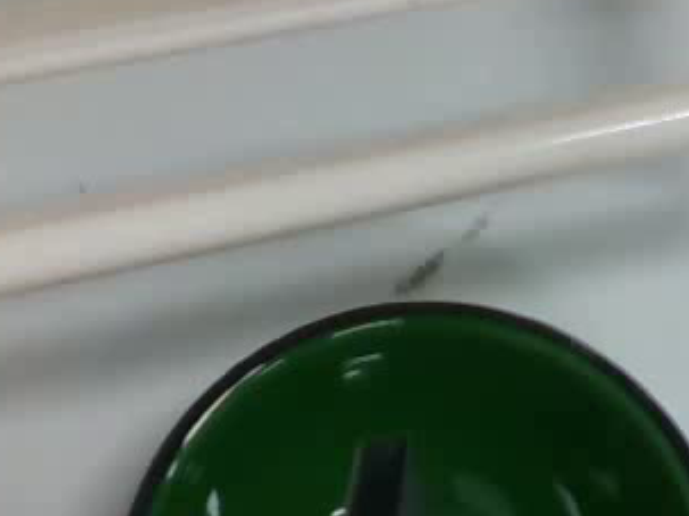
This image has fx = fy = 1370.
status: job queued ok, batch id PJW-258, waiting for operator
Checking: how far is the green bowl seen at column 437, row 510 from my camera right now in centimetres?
approximately 38.8 centimeters
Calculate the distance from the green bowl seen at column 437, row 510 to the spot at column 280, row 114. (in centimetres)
approximately 14.0 centimeters
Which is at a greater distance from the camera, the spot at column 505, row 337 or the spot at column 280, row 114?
the spot at column 280, row 114
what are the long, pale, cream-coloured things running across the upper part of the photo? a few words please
smooth, rounded bars or rods
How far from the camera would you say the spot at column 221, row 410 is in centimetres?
approximately 35.8 centimeters
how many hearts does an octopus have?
three
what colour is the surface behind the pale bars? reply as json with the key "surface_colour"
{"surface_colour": "white"}
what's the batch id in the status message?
PJW-258
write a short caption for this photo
dark-rimmed green bowl near pale bars
